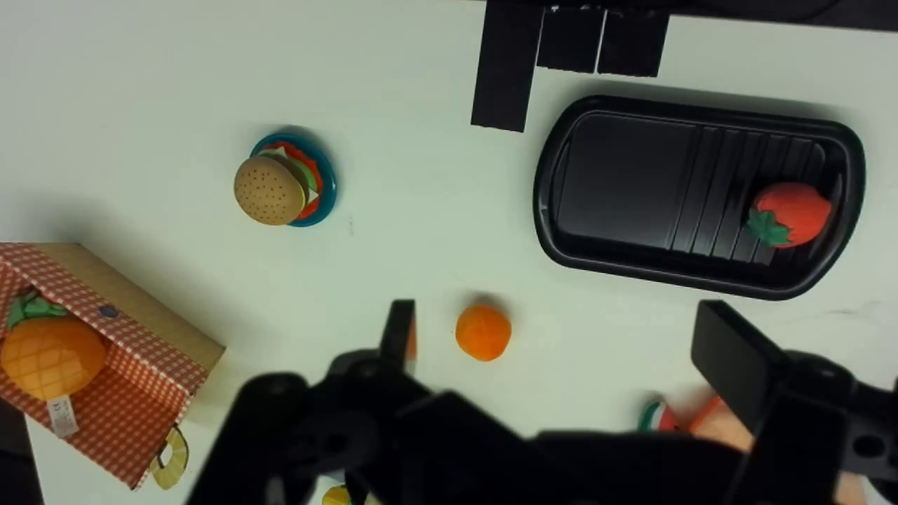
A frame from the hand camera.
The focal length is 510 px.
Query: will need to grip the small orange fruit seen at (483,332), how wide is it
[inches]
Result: About 2.1 in
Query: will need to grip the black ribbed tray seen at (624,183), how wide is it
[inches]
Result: About 6.0 in
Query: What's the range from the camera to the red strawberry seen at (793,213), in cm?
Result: About 40.3 cm
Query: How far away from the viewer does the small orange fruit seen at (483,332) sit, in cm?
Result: About 50.6 cm
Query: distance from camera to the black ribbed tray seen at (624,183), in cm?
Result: About 46.8 cm
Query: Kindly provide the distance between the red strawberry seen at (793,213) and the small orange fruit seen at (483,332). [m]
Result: About 0.280 m
